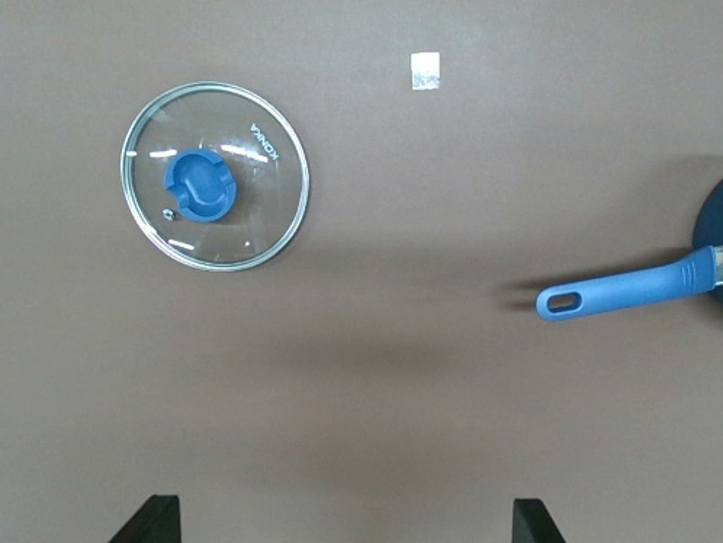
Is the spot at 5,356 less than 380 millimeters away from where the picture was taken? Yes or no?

no

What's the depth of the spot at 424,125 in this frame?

515 millimeters

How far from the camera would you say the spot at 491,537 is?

610 millimeters

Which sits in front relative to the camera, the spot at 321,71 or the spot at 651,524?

the spot at 321,71

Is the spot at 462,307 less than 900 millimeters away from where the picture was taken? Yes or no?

yes

